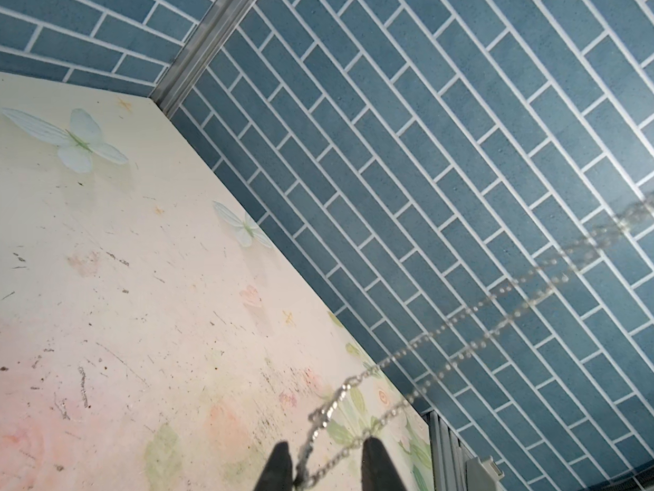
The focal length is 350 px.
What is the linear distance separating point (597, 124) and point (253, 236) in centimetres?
52.8

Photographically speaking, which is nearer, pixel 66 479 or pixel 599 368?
pixel 66 479

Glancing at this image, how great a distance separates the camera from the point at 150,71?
21.51 inches

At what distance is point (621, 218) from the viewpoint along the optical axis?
0.532m

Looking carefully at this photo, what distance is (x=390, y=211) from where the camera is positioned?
0.600 meters

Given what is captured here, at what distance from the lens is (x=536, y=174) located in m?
0.541

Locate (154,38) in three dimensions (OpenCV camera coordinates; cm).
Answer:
(-24.6, -27.6, 50.3)

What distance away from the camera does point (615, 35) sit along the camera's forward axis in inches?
18.81

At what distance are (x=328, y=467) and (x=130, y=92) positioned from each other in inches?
22.32

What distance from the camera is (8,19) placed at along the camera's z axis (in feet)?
1.151

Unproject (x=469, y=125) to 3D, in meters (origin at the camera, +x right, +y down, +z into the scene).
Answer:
(0.219, -0.171, 0.543)

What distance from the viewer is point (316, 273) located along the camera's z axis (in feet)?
2.151

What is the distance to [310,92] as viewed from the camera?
576mm

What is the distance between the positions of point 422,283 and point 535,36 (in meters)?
0.381

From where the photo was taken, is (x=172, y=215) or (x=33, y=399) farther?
(x=172, y=215)

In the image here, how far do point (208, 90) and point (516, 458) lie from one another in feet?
2.758

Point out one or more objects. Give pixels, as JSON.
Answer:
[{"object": "necklace", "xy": [342, 391]}]

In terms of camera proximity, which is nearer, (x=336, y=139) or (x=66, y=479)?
(x=66, y=479)
